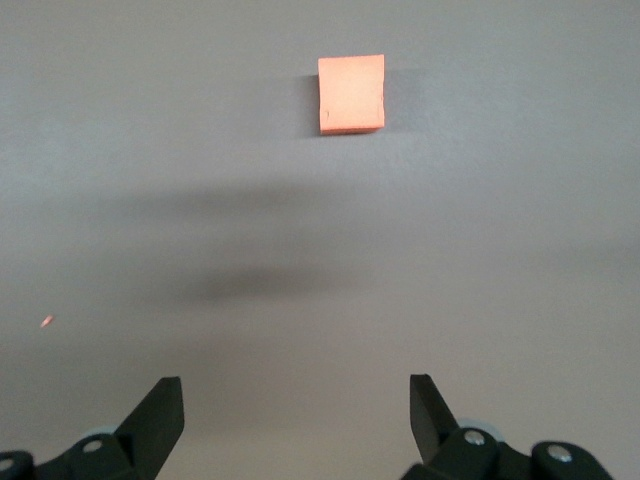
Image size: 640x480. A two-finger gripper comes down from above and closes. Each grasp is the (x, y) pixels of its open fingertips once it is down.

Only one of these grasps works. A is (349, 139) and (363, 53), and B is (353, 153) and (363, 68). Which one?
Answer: A

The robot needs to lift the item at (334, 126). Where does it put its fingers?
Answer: [[310, 98], [390, 96]]

